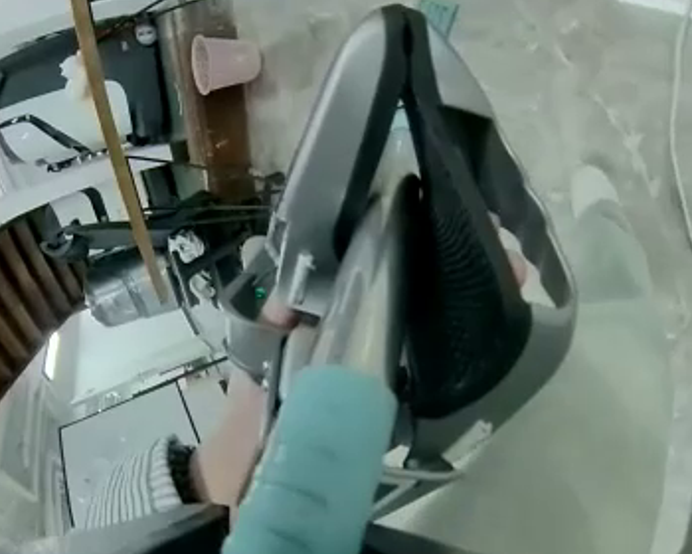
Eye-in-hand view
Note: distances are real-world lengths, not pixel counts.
The distance of the spot at (10,186) from the spot at (74,254) is about 2.33 m.
The spot at (186,279) lies at roughly 1.12 m from the camera.
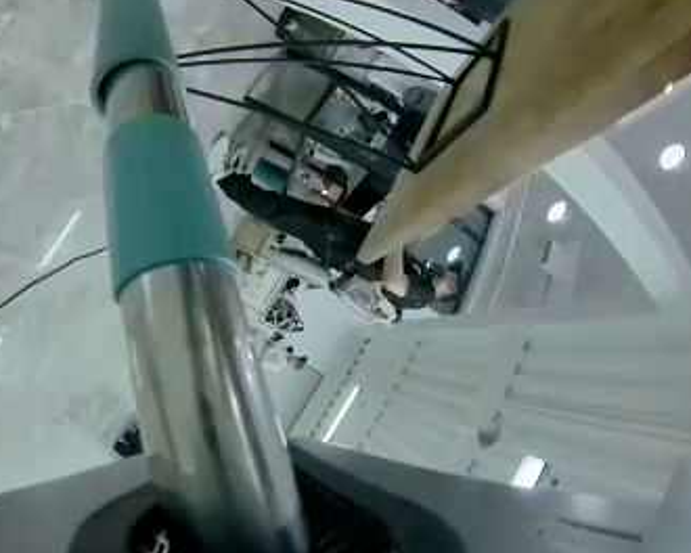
The distance of the spot at (258,168) from the spot at (482,89) is about 2.34 m.
The spot at (428,380) lies at roughly 3.99 m from the camera.
